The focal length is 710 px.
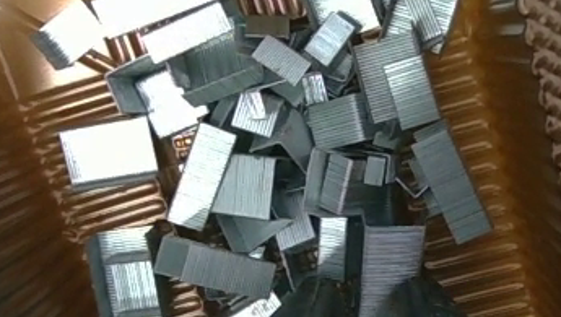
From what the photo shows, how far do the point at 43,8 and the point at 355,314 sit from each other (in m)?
0.085

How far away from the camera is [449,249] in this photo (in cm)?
14.3

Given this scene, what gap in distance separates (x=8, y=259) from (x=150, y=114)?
1.47 inches

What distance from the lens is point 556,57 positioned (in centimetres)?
10.0

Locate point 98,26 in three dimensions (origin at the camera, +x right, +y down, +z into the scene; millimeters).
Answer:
(-34, -25, 142)

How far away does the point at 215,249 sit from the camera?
146 mm

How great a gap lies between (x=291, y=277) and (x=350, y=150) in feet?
0.097

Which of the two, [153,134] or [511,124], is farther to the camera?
[153,134]

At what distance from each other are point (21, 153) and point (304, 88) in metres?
0.057

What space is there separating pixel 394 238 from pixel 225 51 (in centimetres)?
4.8

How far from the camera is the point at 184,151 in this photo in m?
0.147

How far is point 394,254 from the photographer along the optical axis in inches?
5.41

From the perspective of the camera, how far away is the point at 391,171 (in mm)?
138

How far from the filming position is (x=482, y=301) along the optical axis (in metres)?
0.144

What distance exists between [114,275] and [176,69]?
46 millimetres

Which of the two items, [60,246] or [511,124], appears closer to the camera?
[511,124]

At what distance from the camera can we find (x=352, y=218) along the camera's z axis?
5.51 inches

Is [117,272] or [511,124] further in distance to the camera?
[117,272]

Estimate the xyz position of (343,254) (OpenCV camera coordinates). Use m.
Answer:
(0.013, 0.019, 0.139)

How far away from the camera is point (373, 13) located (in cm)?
13.4

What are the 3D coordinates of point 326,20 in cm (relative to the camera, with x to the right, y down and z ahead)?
(0.9, -2.6, 13.5)
